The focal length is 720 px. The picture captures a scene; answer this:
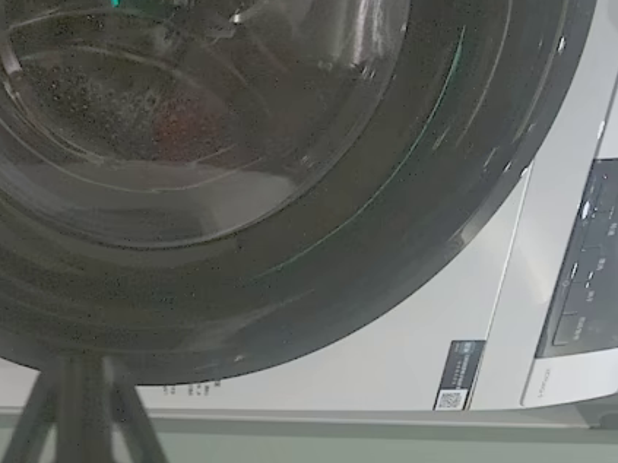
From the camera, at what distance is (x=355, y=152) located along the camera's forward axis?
516 mm

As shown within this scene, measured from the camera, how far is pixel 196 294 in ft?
1.718

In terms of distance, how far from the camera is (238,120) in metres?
0.521

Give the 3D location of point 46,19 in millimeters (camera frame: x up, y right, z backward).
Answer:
(149, -180, -495)

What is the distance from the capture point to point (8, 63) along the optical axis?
0.499 m

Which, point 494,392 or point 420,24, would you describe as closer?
point 420,24

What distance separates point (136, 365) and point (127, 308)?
0.044 metres

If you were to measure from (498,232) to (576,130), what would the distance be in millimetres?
80

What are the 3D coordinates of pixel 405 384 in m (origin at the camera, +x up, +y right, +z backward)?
(-0.125, 0.077, -0.613)

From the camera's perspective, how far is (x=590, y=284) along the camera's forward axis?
610mm

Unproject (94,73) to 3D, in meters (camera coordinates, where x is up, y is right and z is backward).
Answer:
(0.114, -0.151, -0.513)

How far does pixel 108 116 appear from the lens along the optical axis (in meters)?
0.523

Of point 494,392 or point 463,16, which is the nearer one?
point 463,16

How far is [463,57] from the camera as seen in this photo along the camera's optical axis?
0.483 m

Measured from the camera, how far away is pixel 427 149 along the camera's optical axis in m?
0.501

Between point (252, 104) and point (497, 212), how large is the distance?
17.3 cm

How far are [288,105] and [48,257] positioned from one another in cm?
19.6

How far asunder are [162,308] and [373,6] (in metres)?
0.241

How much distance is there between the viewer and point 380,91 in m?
0.515

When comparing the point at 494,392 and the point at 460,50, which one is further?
the point at 494,392

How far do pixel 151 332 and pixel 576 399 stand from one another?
36.4 cm
